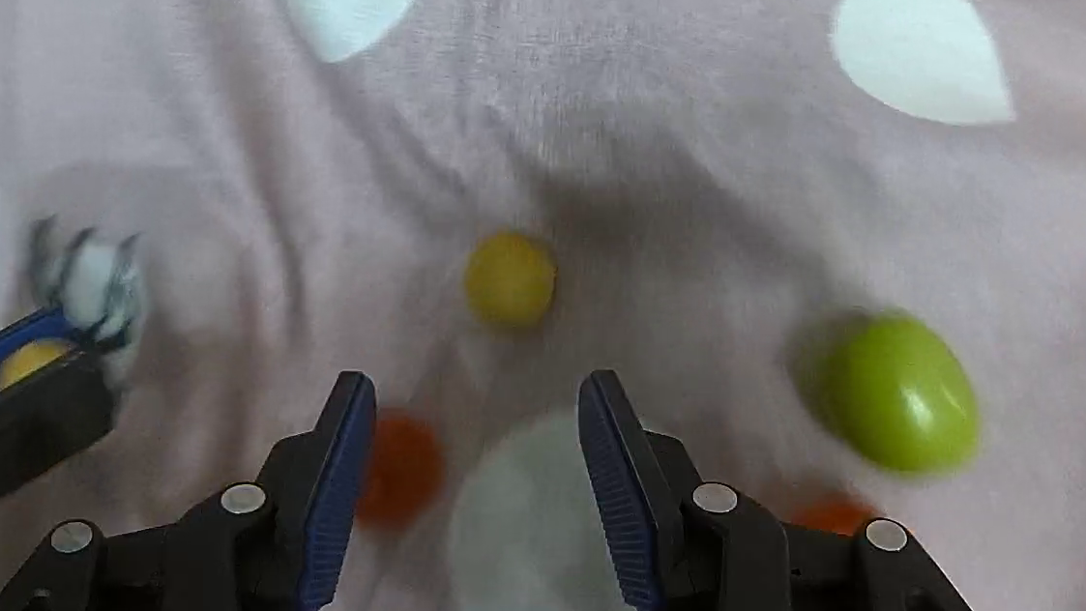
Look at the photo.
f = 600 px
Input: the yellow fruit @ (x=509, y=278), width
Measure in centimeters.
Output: 2.6
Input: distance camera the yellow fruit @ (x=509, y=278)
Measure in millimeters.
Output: 162
